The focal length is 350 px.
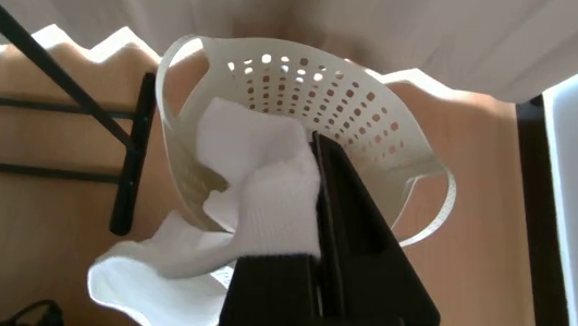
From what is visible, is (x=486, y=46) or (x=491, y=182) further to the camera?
(x=491, y=182)

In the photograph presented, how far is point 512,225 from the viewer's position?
0.92m

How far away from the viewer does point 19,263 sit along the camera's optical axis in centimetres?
77.0

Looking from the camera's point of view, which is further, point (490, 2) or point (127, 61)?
point (127, 61)

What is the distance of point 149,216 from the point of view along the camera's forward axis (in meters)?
0.83

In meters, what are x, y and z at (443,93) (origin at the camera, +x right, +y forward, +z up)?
(0.441, 1.019, 0.198)

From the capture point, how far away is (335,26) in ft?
2.56

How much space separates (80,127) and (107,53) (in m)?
0.22

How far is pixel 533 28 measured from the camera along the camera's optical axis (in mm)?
716

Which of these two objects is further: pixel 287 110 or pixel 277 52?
pixel 287 110

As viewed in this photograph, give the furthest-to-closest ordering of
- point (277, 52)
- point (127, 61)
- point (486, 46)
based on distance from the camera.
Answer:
point (127, 61)
point (486, 46)
point (277, 52)

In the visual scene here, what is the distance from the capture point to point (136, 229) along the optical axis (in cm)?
81.9

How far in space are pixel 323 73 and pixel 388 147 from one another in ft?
0.62

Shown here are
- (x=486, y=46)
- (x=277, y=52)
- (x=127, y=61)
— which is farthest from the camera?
(x=127, y=61)

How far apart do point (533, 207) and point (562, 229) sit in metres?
0.10

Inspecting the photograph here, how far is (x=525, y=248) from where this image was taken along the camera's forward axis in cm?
90.6

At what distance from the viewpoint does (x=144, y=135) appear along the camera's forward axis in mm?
869

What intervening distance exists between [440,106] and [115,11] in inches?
35.09

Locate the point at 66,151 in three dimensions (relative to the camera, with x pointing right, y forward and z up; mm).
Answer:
(-543, 854, 29)

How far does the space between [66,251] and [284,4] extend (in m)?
0.73

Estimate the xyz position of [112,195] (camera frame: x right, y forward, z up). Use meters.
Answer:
(-0.418, 0.834, -0.078)

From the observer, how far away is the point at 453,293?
0.85 metres

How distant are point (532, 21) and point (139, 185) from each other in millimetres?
910
